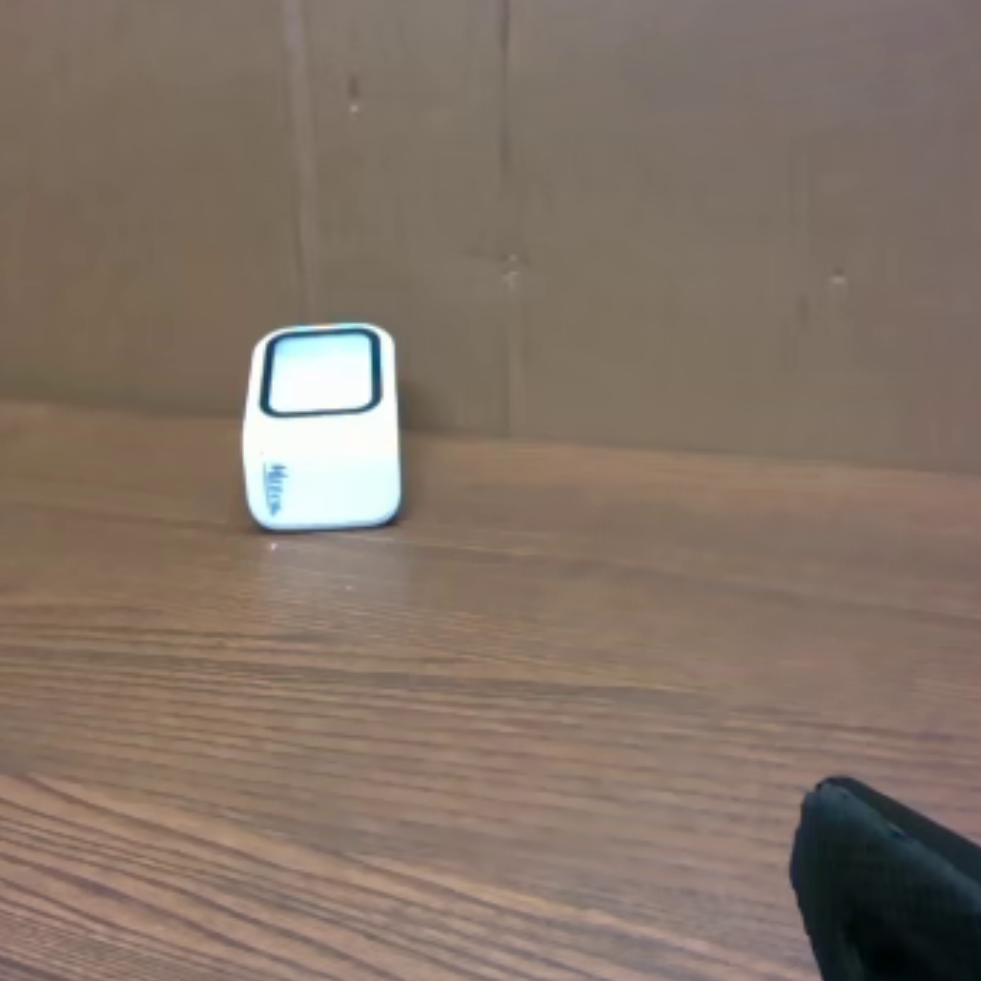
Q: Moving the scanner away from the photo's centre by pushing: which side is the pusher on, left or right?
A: right
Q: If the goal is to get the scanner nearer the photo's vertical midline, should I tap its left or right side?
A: left
